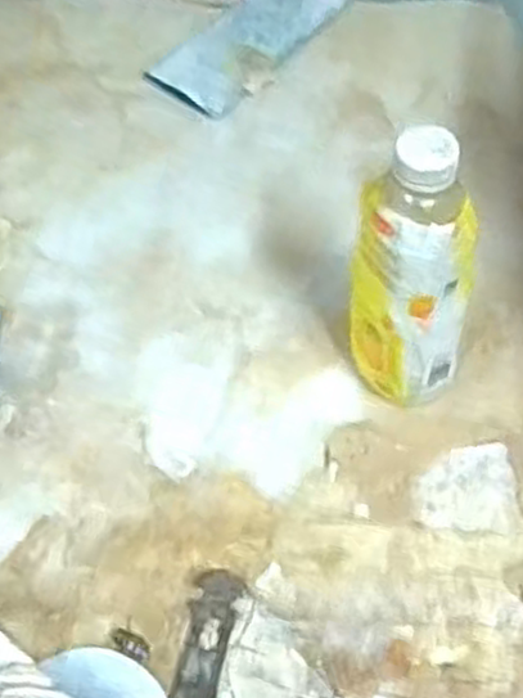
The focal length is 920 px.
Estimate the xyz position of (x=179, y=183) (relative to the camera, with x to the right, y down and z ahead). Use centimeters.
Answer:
(-7.6, -15.5, 91.6)

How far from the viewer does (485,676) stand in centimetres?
59.0

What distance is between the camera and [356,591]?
63.2 centimetres

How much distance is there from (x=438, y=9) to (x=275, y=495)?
600mm

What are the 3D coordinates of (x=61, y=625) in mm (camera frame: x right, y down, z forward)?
(-137, 190, 631)

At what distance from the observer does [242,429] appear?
2.383ft

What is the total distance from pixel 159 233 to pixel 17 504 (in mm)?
296

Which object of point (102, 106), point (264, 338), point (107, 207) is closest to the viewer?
point (264, 338)

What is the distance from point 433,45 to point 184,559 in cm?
61.6

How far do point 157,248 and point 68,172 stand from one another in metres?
0.138

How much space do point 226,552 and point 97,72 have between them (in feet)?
1.907

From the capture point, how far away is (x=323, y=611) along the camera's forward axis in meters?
0.624

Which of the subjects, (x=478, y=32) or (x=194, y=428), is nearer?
(x=194, y=428)

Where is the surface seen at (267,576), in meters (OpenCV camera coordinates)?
(0.004, 0.161, 0.641)

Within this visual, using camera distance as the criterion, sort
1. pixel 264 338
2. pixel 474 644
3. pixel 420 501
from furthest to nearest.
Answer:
1. pixel 264 338
2. pixel 420 501
3. pixel 474 644

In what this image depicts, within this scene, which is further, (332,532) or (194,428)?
(194,428)

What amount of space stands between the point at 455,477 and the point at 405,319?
0.431ft

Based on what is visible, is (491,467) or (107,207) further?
(107,207)

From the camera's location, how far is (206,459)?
2.331ft

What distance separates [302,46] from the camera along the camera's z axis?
3.331ft

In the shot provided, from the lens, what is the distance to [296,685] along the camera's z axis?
1.952ft

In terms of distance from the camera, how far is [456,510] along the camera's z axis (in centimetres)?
66.5

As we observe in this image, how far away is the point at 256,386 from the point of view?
75.0 centimetres
